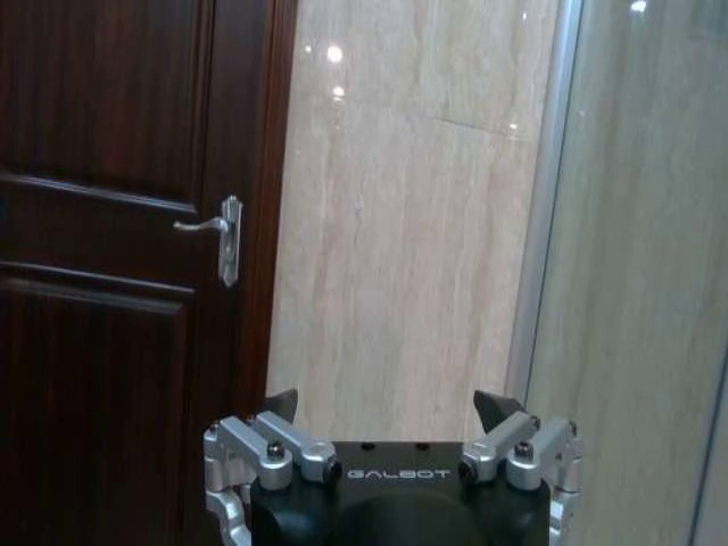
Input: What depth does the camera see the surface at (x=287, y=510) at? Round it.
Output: about 12 centimeters
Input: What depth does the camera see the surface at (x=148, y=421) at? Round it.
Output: about 83 centimeters
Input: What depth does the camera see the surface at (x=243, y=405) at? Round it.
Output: about 73 centimeters
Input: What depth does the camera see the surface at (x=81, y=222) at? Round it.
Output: about 78 centimeters
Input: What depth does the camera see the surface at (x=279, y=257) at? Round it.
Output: about 72 centimeters
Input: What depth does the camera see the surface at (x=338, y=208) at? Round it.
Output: about 73 centimeters
